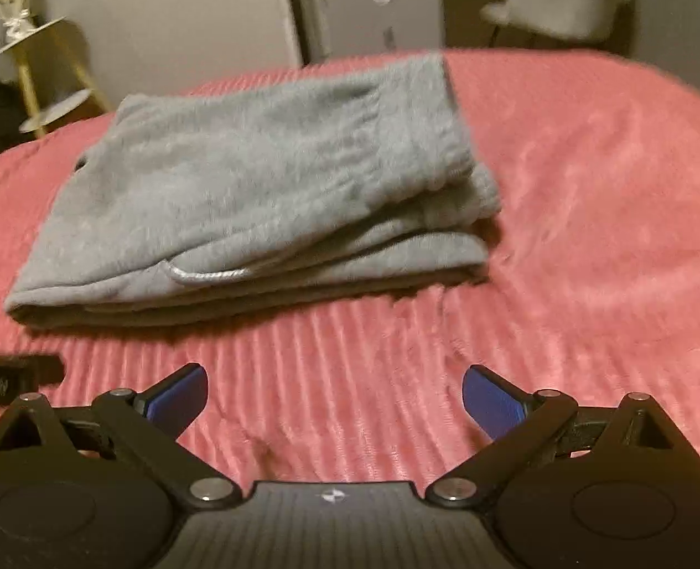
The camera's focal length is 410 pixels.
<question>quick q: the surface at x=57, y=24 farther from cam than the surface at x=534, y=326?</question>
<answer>yes</answer>
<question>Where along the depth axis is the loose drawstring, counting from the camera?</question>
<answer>Looks like 221 mm.</answer>
